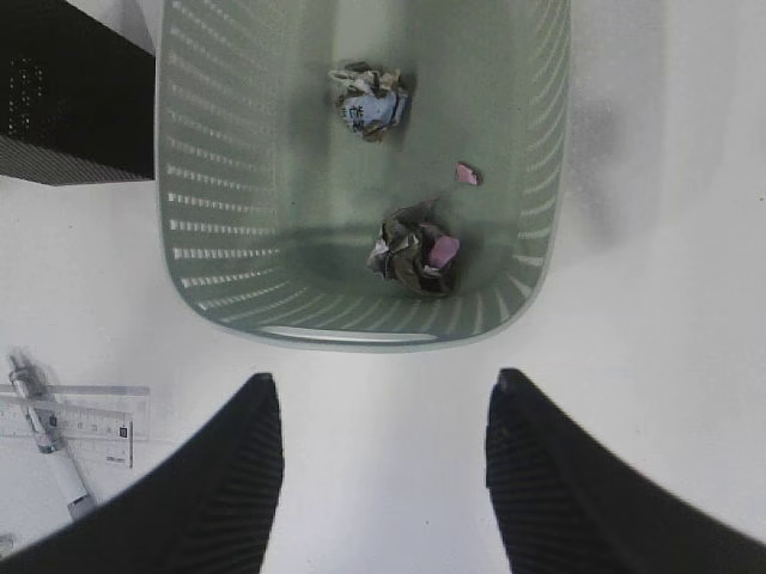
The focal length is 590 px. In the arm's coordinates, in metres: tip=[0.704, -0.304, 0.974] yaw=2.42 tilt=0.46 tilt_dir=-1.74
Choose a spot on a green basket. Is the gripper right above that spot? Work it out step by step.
Green basket: at (275, 196)
Spot straight below the gripper: (448, 314)
Offset right in the image ≈ -0.097 m
Offset up in the image ≈ 0.054 m
Image right, in the arm's axes = (cos(yaw), sin(yaw)) = (cos(2.42), sin(2.42)) = (-0.751, 0.661)
Image up, in the arm's axes = (-sin(yaw), cos(yaw)) = (-0.661, -0.751)
Move = offset right × image right + offset up × image up = -0.097 × (-0.751, 0.661) + 0.054 × (-0.661, -0.751) = (0.037, -0.105) m
New position = tip + move = (0.704, -0.304) + (0.037, -0.105) = (0.741, -0.409) m
Length of the move = √(0.037² + (-0.105)²) = 0.111 m
Lined up (within 0.02 m)? 0.111 ≥ 0.02, so no
